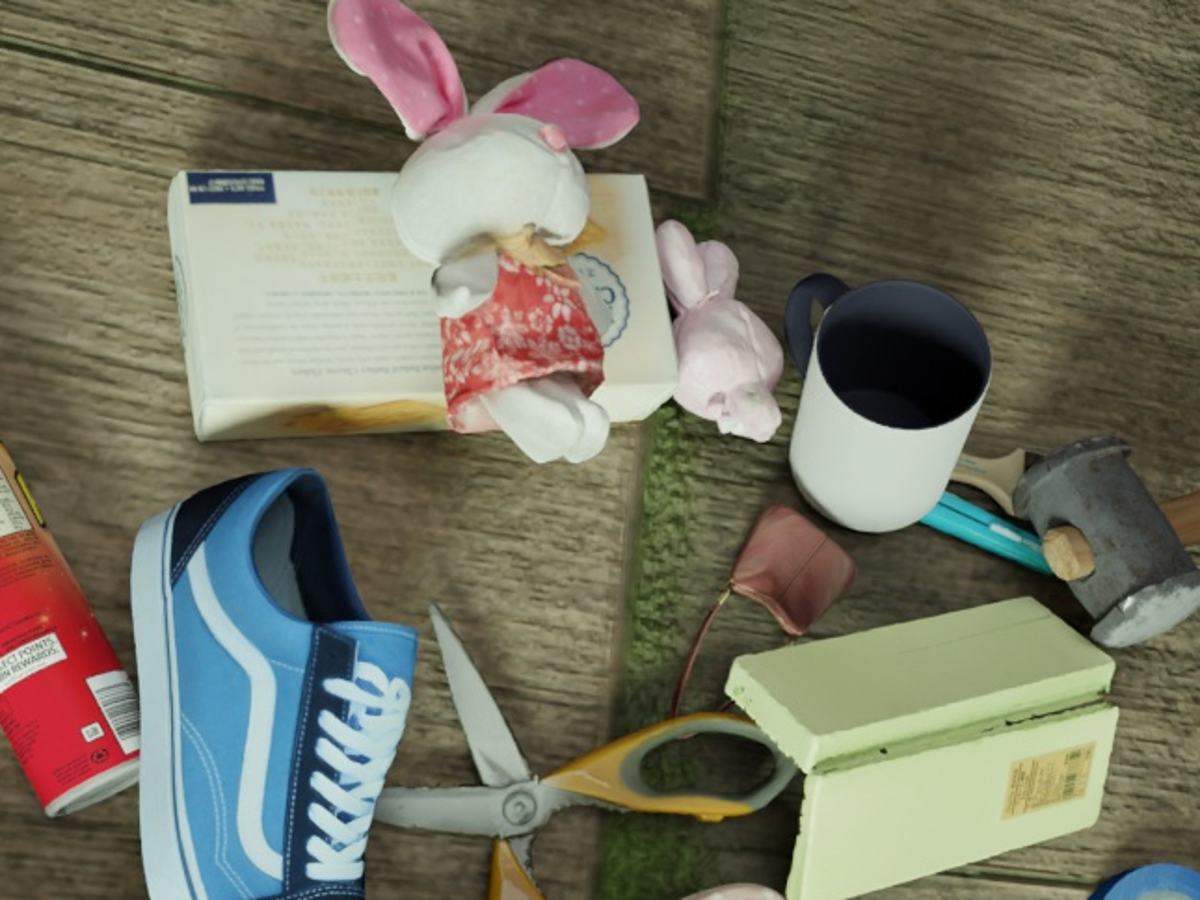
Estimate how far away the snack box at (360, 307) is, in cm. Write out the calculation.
Endpoints: (179, 310), (665, 291)
Real span ≈ 21.4 cm
Span in the image = √((665 - 179)² + (310 - 291)²) = 486 px
Focal length ≈ 1710 px
Depth = focal length · real span / span in the image = 1710 · 21.4 / 486 = 75.3 cm
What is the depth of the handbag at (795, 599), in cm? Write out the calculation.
Endpoints: (800, 512), (672, 717)
Real span ≈ 11.2 cm
Span in the image = √((800 - 672)² + (717 - 512)²) = 242 px
Depth = focal length · real span / span in the image = 1710 · 11.2 / 242 = 79.1 cm
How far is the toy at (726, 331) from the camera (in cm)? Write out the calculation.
Endpoints: (714, 239), (737, 437)
Real span ≈ 9.4 cm
Span in the image = √((737 - 714)² + (437 - 239)²) = 199 px
Depth = focal length · real span / span in the image = 1710 · 9.4 / 199 = 80.8 cm
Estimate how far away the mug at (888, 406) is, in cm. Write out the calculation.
Endpoints: (888, 280), (888, 532)
Real span ≈ 11.7 cm
Span in the image = 532 - 280 = 252 px
Depth = focal length · real span / span in the image = 1710 · 11.7 / 252 = 79.4 cm
